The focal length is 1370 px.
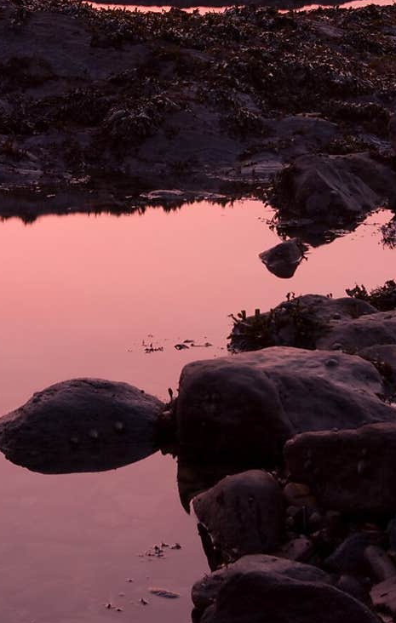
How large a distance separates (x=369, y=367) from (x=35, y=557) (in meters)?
4.18

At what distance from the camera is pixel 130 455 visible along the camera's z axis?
1370 cm

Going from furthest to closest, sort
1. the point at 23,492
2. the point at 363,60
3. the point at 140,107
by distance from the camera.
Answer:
the point at 363,60
the point at 140,107
the point at 23,492

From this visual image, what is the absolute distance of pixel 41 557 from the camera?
11.5m

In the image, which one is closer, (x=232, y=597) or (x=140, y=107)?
(x=232, y=597)

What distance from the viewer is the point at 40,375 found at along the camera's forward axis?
49.5 ft

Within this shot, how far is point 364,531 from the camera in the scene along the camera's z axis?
11.2 meters

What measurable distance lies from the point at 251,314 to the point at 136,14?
18417 millimetres

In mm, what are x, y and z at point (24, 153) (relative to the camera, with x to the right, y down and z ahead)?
(-3281, -2983, 25869)

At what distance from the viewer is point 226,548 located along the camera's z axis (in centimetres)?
1148

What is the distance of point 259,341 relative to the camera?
15524mm

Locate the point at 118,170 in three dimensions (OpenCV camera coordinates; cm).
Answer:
(-148, -263, 2553)

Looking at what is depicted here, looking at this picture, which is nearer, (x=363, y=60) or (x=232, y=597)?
(x=232, y=597)

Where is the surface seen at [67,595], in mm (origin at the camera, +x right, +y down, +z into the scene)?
(-1022, 2227, 10876)

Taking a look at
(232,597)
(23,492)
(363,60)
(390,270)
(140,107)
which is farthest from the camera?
(363,60)

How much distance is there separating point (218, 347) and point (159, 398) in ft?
5.00

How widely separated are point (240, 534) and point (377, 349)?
4.22m

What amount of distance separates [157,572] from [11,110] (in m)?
18.0

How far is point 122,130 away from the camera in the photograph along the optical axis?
2621 centimetres

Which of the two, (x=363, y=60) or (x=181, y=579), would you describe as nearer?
(x=181, y=579)

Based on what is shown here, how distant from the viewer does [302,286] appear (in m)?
18.4

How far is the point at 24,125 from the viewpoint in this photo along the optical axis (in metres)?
27.2

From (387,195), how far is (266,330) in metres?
8.99
